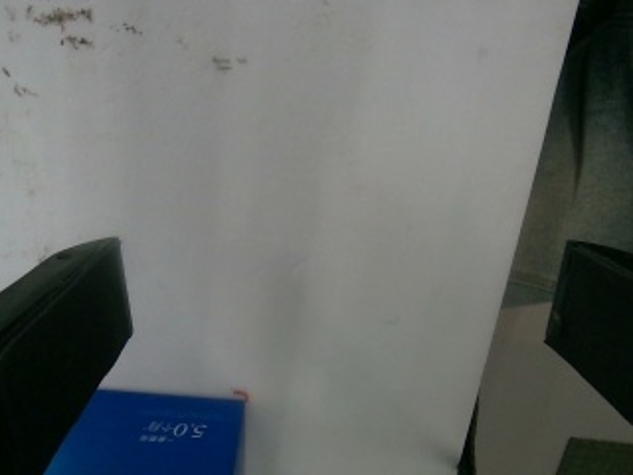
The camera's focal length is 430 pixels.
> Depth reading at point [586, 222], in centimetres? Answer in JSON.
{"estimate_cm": 34.6}
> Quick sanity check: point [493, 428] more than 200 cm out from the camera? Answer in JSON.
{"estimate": false}
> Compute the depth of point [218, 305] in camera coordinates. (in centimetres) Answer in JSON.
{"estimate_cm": 23.9}
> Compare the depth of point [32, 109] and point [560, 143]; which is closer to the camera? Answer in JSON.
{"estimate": "point [32, 109]"}
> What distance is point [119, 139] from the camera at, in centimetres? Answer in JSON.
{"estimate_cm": 20.8}
